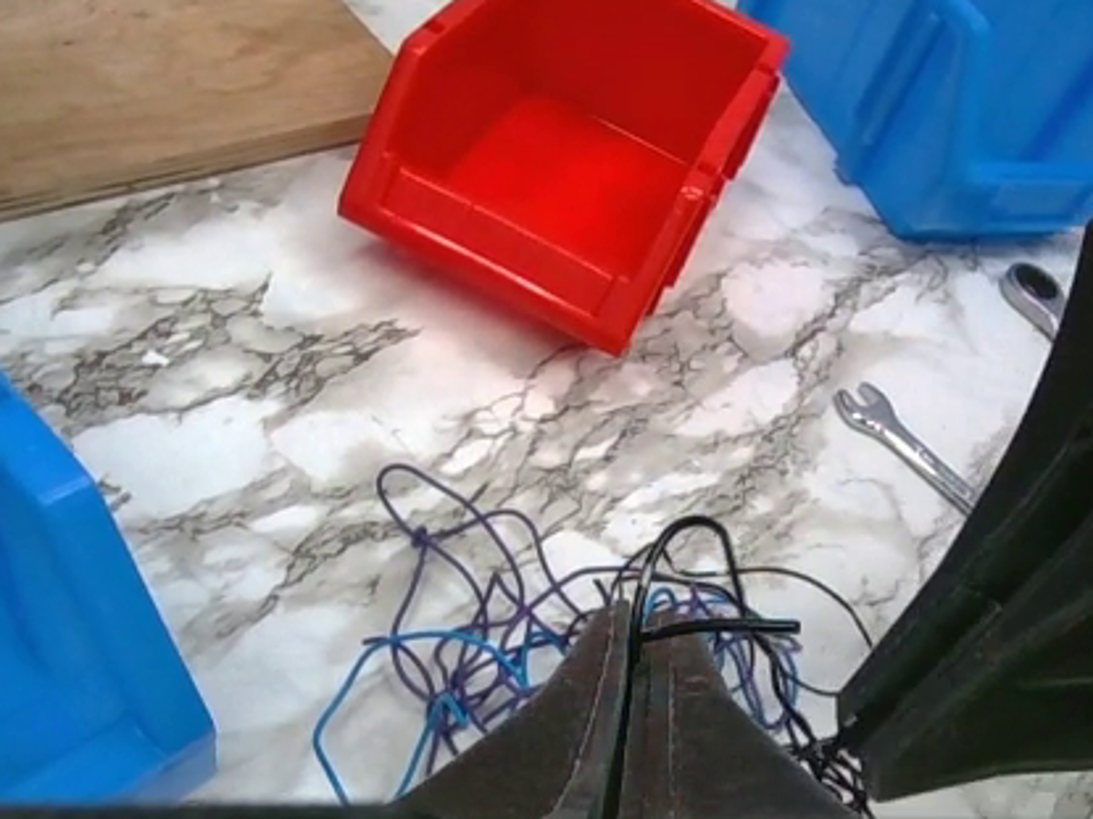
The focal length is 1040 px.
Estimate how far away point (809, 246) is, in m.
0.514
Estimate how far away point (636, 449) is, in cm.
39.8
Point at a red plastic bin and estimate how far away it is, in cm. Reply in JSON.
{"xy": [564, 122], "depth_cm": 49.5}
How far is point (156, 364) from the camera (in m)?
0.347
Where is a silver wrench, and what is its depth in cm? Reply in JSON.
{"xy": [870, 417], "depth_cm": 45.1}
